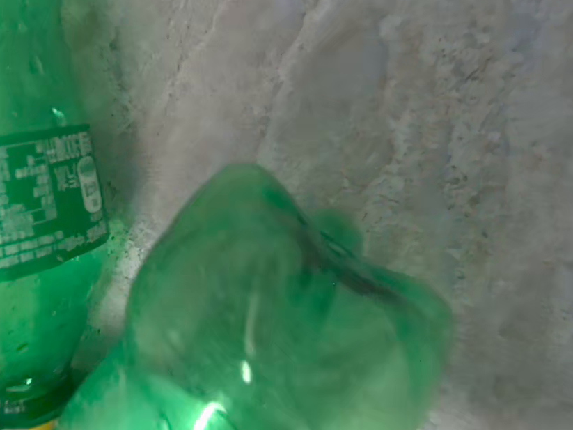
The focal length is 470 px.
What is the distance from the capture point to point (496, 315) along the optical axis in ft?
0.379

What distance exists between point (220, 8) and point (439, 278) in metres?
0.087

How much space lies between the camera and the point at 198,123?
0.134 metres

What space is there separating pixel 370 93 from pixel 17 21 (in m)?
0.085

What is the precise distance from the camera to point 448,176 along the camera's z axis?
0.117m

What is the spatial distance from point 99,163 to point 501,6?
113 mm

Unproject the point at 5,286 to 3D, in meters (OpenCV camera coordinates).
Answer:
(-0.066, 0.016, 0.100)

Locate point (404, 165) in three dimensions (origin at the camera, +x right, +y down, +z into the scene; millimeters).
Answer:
(27, -11, 120)

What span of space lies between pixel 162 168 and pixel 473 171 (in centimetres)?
8.1

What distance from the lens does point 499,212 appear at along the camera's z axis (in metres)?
0.115

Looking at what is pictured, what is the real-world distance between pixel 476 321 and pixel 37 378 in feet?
0.380

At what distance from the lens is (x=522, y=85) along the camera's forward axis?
4.44 inches

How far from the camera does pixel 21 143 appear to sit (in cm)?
10.0

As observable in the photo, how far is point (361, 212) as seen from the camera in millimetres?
123

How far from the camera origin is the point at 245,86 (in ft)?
0.426

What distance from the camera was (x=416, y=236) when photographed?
119 mm

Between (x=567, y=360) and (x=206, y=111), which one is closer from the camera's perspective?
(x=567, y=360)

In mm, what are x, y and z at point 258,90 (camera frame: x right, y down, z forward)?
(-8, -31, 129)
